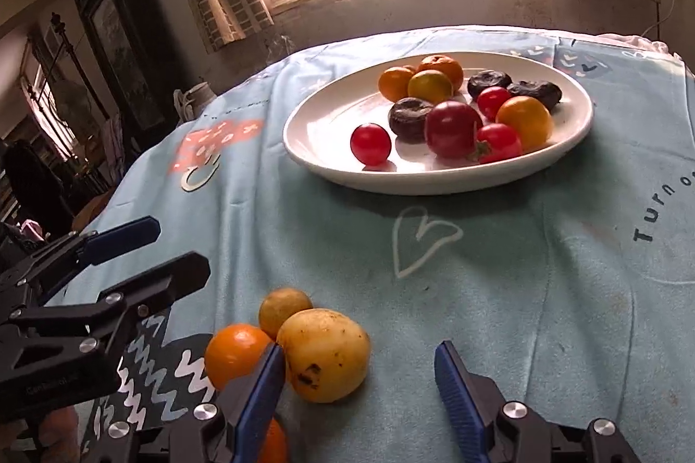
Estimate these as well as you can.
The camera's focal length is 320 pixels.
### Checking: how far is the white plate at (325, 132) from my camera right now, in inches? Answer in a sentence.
From where the picture was taken, the white plate at (325, 132) is about 10.6 inches away.

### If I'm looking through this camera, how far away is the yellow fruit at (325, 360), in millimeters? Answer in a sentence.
The z-distance from the camera to the yellow fruit at (325, 360) is 111 millimeters.

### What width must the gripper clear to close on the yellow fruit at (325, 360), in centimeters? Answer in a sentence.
A gripper closing on the yellow fruit at (325, 360) needs an opening of about 3.3 centimeters.

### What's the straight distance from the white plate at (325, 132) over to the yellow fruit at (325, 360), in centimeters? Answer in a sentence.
The yellow fruit at (325, 360) lies at a distance from the white plate at (325, 132) of about 22.3 centimeters.

